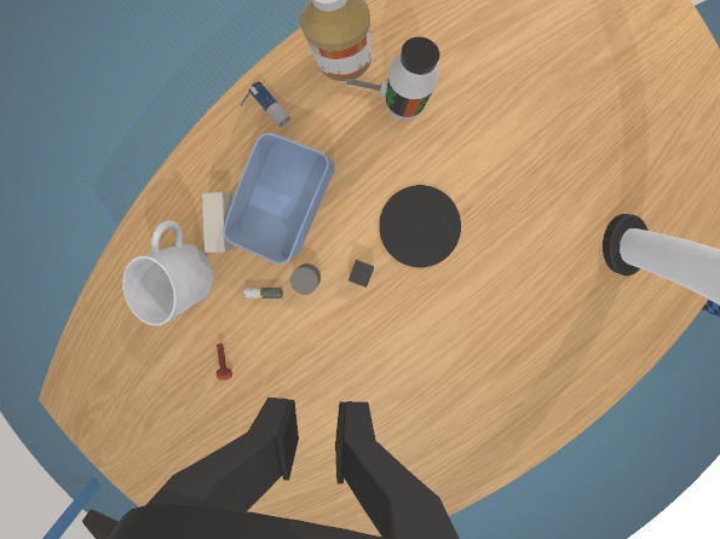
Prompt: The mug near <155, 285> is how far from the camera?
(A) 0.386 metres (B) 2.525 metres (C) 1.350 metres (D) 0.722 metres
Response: (A) 0.386 metres

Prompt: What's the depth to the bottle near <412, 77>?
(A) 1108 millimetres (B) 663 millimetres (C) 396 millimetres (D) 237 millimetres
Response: (D) 237 millimetres

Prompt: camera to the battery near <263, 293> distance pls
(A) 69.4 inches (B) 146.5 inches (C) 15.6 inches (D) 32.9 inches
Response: (C) 15.6 inches

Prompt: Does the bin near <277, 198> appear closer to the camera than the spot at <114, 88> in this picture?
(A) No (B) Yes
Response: (B) Yes

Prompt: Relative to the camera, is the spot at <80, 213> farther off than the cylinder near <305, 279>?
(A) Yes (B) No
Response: (A) Yes

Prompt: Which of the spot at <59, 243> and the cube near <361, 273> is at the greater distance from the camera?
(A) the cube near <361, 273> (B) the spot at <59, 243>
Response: (B) the spot at <59, 243>

